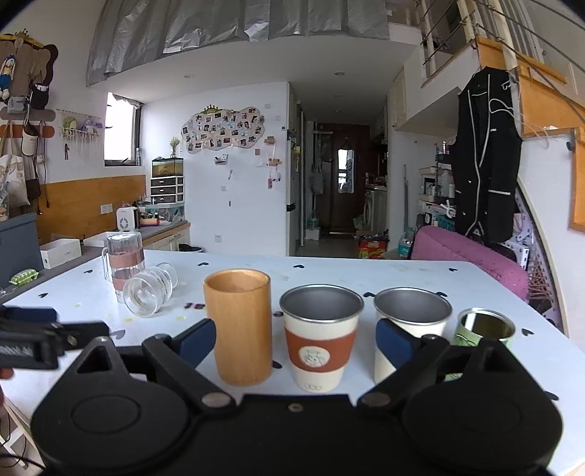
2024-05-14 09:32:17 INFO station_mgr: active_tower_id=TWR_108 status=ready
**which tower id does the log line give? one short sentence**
The active tower id is TWR_108.

**Quick one: depth of the brown-sleeved cup seen at column 320, row 341? Use a full sentence.**
From the viewpoint of this photo, the brown-sleeved cup seen at column 320, row 341 is 23.4 cm away.

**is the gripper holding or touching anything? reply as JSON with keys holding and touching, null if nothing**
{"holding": null, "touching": null}

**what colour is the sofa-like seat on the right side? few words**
Pinkish red

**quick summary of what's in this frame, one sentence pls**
A black gripper is in front of a white table with several cups and clear glasses on it, in a cluttered white-walled room.

**Tell me whether the wooden cup seen at column 240, row 326 is closer to the camera than the point seen at column 411, row 322. Return a boolean.**
false

